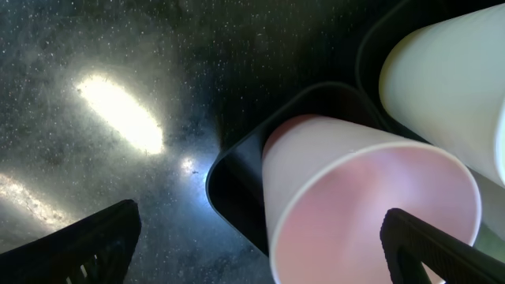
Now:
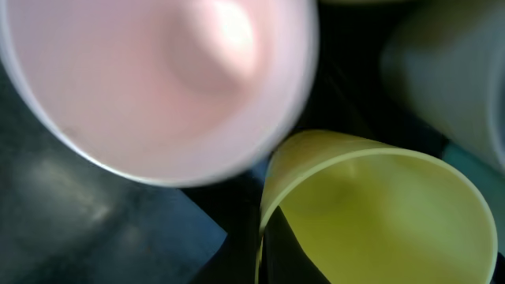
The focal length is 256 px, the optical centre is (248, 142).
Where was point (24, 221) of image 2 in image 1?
out of view
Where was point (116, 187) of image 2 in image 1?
[198, 263]
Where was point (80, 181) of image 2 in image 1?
[165, 262]
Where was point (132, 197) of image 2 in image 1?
[211, 270]
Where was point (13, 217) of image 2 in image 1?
out of view
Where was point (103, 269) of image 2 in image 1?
out of view
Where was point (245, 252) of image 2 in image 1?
on the gripper
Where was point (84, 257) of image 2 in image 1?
out of view
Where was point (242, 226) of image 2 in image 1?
on the gripper
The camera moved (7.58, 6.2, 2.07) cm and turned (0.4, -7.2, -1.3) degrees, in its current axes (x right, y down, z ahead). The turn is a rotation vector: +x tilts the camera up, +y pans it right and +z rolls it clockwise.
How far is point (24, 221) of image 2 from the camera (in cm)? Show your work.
Match in image 1: out of view, so can't triangulate
Depth ≈ 18.1 cm
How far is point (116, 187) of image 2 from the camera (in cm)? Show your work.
Match in image 1: (198, 263)
Lens distortion: small
Without the rotation = (198, 263) rotated by (-0.4, 7.2, 1.3) degrees = (228, 262)
Disparity in x = 228 − 116 = 112 px
Pixels from centre = 228 − 248 = -20 px
Depth = (focal length × move right − pixels from centre × move ahead) ÷ disparity = (256 × 7.58 − (-20) × 2.07) ÷ 112 = (1940.48 − (-41.4)) ÷ 112 = 1981.88 ÷ 112 = 17.7 cm
